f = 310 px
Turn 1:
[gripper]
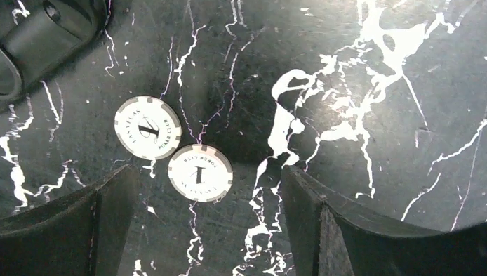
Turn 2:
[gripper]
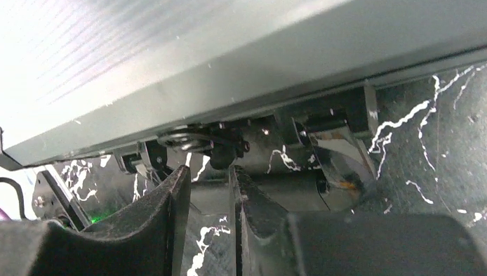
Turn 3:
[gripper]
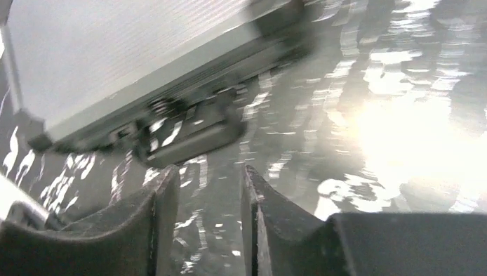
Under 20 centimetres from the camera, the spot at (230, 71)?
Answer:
No.
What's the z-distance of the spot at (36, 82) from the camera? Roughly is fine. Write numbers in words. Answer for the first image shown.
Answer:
Sixteen centimetres.
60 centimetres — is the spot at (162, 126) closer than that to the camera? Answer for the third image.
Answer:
Yes.
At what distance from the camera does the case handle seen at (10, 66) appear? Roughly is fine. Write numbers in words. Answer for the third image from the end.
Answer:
Fourteen centimetres.
